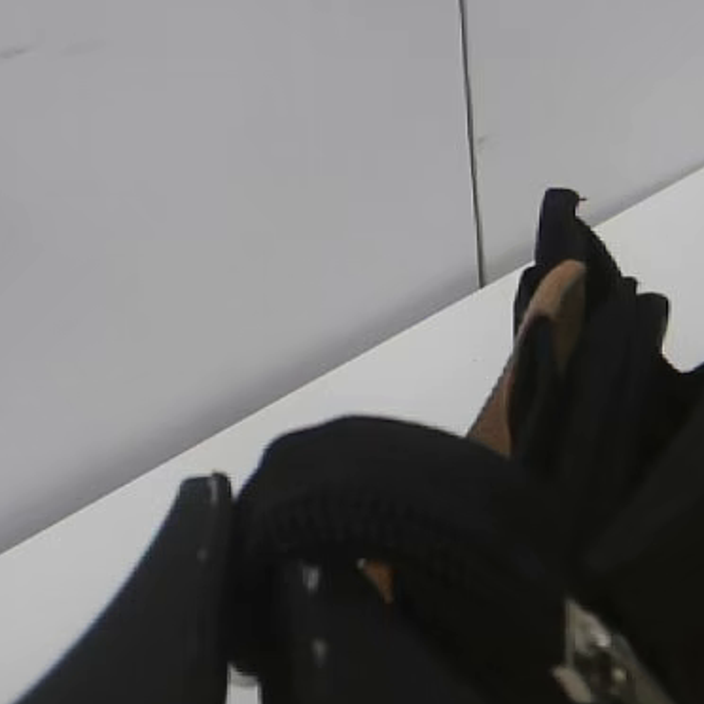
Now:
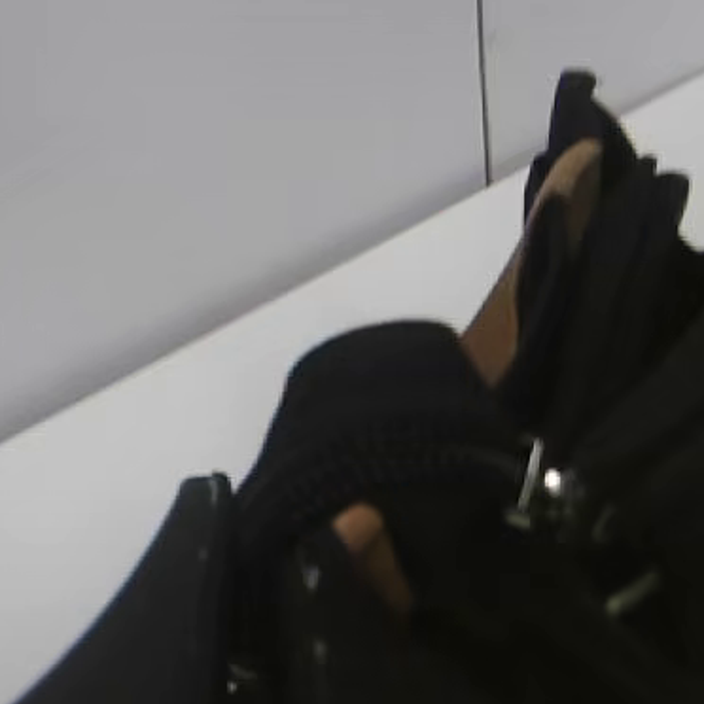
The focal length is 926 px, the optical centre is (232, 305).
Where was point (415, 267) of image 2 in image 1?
[412, 369]
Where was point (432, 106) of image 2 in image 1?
[423, 212]
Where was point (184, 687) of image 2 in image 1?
on the gripper
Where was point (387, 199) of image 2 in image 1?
[382, 302]
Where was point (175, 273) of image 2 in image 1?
[174, 378]
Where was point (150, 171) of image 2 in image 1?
[150, 279]
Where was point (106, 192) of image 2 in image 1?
[107, 300]
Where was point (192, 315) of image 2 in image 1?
[191, 419]
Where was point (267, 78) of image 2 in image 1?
[263, 189]
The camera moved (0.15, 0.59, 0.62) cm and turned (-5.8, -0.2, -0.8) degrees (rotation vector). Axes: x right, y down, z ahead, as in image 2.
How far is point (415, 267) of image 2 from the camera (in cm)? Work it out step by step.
Same point in image 1: (412, 369)
Lens distortion: small
Without the rotation = (412, 369) rotated by (5.8, 0.2, 0.8) degrees = (415, 278)
Disparity in y = 278 - 267 = 11 px
Pixels from centre = 278 - 305 = -27 px
Depth = (focal length * move down - pixels from centre * move ahead) / disparity = (926 * 0.59 - (-27) * 0.62) / 11 = (546.34 - (-16.74)) / 11 = 563.08 / 11 = 51.2 cm
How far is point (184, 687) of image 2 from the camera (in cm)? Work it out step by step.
Same point in image 1: it moves with the camera, so can't triangulate
Estimated depth ~ 7.3 cm
